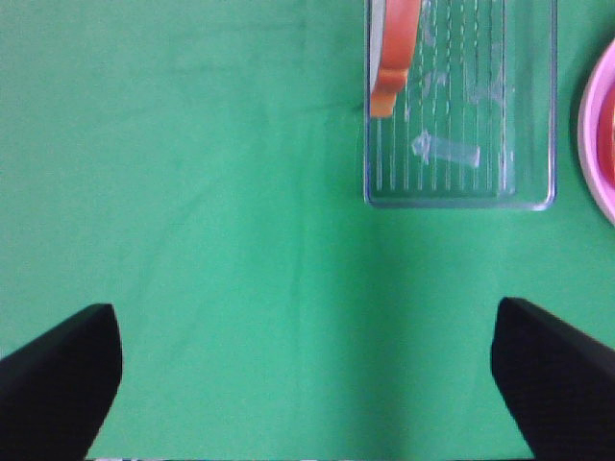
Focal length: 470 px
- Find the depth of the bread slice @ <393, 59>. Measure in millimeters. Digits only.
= 267
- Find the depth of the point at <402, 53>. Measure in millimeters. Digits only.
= 263
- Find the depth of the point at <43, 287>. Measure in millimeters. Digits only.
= 386
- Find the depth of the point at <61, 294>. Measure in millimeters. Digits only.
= 386
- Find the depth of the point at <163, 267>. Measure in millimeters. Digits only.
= 385
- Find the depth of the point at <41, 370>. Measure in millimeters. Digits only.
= 87
